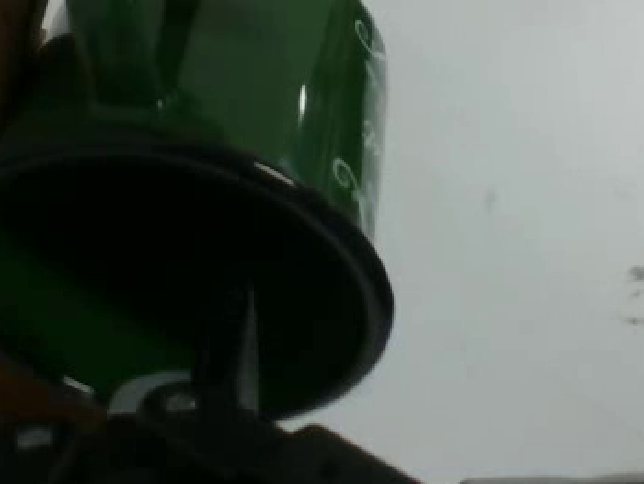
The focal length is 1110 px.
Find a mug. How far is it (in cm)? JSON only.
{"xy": [188, 149], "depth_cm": 19.0}
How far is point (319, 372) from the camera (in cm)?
23.3
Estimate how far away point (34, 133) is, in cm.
19.5
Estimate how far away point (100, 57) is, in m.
0.190
